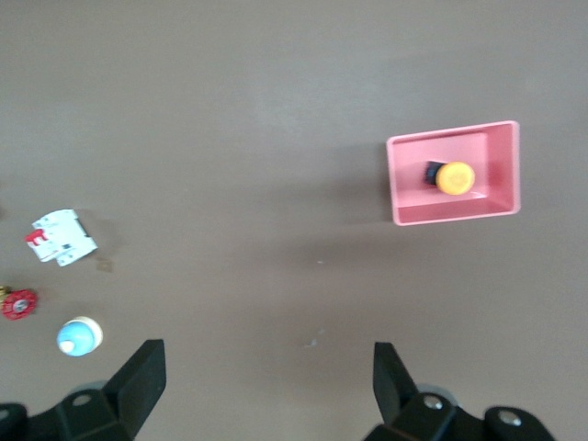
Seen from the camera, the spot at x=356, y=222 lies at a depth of 51.8 centimeters.
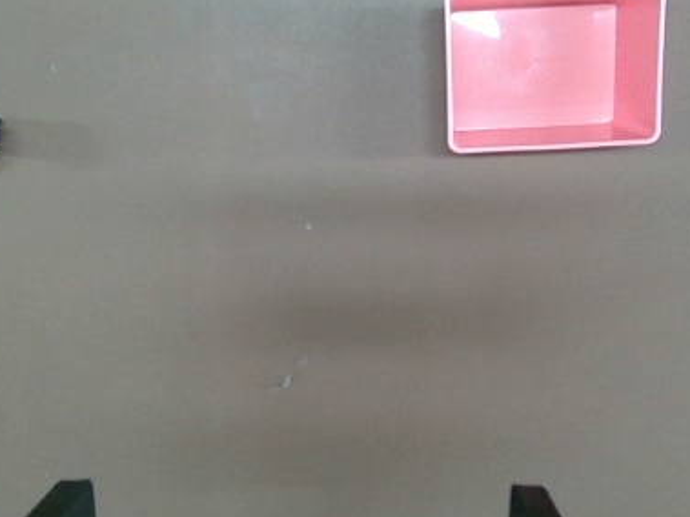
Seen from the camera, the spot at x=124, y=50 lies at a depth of 53.5 centimeters.
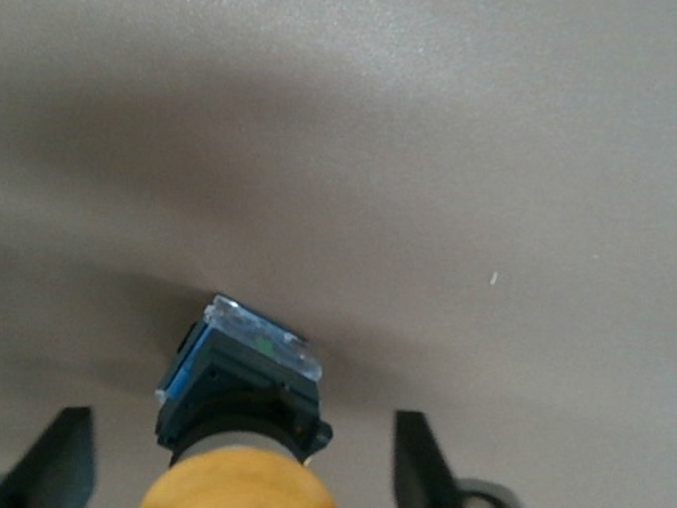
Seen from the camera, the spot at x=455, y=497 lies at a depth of 11.9 centimeters.
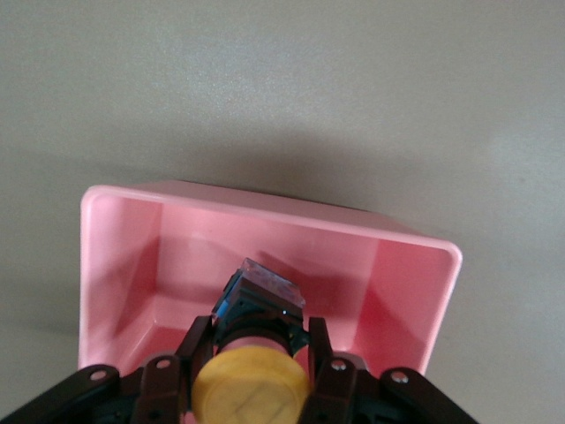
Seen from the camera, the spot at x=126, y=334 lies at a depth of 17.1 centimeters.
